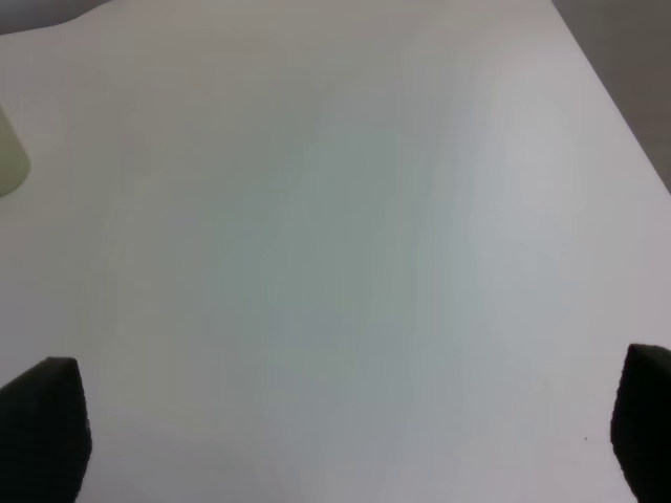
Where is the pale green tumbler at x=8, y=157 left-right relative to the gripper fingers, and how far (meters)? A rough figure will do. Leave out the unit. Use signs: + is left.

+0.23

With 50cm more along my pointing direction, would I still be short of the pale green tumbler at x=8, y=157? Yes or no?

no

